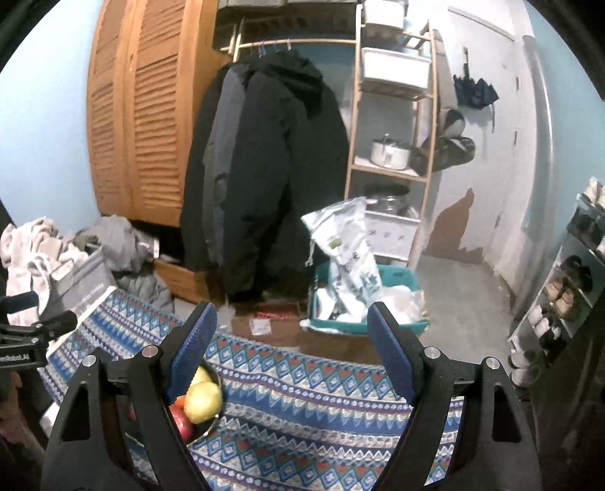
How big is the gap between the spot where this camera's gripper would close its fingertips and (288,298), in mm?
839

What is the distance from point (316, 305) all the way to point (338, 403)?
344 mm

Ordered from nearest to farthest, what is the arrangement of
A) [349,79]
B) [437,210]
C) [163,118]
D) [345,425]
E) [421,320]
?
[345,425] < [421,320] < [163,118] < [349,79] < [437,210]

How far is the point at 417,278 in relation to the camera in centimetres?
134.3

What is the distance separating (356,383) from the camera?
40.3 cm

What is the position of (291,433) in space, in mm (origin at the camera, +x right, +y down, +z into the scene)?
(-2, 336, 315)

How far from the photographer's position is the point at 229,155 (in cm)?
59.4

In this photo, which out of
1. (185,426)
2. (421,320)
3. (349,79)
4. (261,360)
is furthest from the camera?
(349,79)

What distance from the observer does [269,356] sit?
44.6 cm

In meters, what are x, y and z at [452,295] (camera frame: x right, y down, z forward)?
(0.994, 0.321, 1.176)

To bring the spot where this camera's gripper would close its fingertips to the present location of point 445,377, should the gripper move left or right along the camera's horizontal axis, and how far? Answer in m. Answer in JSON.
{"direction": "right", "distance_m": 0.049}

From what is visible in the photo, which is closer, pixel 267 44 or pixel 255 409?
pixel 255 409

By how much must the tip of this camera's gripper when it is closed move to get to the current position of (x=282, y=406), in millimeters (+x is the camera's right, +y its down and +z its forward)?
(-20, 266, 229)

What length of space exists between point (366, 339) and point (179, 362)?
63.5cm

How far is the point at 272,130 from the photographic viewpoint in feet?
1.885

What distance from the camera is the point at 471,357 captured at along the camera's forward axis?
77.6cm

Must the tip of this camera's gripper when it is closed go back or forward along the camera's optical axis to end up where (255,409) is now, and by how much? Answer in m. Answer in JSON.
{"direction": "forward", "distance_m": 0.211}

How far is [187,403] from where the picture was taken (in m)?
0.278

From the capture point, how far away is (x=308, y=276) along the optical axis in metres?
0.746

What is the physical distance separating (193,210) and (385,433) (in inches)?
30.70

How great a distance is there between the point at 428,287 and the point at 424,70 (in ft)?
3.959

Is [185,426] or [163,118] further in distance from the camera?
[163,118]

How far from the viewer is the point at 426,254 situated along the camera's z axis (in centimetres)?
159.8

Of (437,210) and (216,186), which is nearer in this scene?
(216,186)

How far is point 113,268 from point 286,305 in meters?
0.741

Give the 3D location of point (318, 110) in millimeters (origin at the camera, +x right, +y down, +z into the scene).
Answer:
(92, -483, 741)

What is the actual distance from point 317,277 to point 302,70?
0.658 metres
